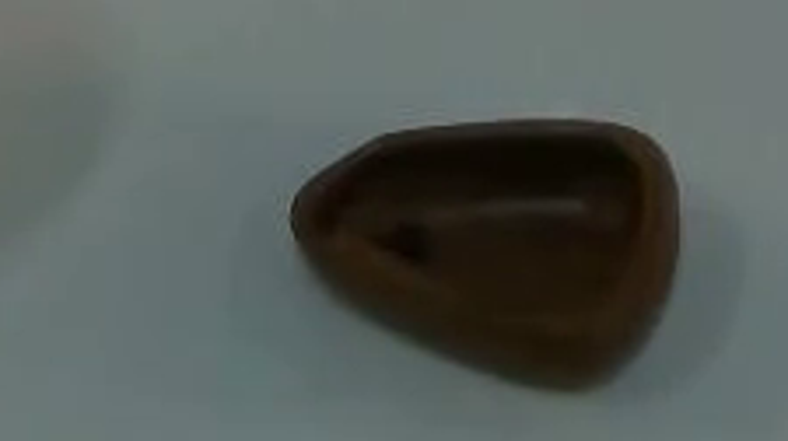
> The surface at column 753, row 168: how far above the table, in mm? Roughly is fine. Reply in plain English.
It's 0 millimetres up.
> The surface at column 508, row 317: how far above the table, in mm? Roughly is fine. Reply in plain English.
It's 16 millimetres up.
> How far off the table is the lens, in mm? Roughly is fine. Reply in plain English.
The camera is at 387 millimetres.
